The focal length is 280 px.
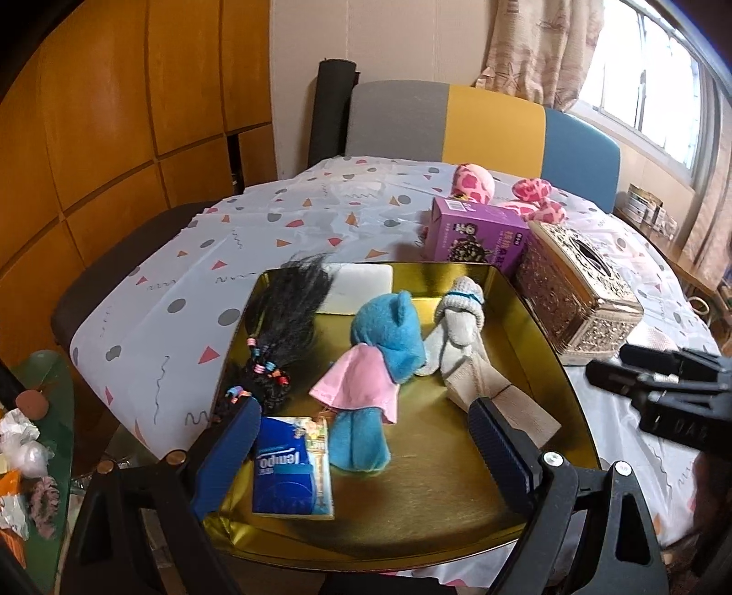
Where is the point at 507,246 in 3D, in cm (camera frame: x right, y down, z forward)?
(17.9, -9.1, 31.0)

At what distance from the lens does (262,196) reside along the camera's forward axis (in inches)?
24.70

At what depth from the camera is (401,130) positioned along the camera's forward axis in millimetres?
869

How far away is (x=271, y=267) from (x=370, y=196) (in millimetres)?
307

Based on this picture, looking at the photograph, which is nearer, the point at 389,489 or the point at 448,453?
the point at 389,489

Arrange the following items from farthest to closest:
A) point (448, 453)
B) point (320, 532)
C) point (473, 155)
point (473, 155) > point (448, 453) > point (320, 532)

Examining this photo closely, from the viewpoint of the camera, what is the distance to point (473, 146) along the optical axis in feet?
2.683

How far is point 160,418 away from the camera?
21.7cm

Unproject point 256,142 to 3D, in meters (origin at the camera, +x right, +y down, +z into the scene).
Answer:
(-0.521, -0.861, 1.098)

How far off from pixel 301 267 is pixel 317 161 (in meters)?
1.055

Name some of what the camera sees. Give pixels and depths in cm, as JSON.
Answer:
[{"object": "blue tissue pack", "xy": [287, 471], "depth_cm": 16.2}, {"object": "gold tray", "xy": [540, 330], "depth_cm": 22.9}, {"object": "blue plush toy", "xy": [389, 338], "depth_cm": 21.9}, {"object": "chair", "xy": [457, 123], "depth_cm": 79.5}, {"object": "gold tissue box", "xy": [576, 293], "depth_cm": 22.3}, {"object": "pink cloth", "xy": [357, 384], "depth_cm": 20.8}]

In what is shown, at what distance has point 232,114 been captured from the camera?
0.878 metres

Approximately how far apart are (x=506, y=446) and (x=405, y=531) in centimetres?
13.9

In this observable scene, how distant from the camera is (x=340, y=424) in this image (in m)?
0.199

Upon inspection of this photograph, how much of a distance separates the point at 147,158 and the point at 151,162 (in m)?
0.024

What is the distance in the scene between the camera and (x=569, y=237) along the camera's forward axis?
0.280 meters

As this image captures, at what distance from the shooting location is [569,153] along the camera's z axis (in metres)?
0.700

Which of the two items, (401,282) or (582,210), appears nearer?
(401,282)
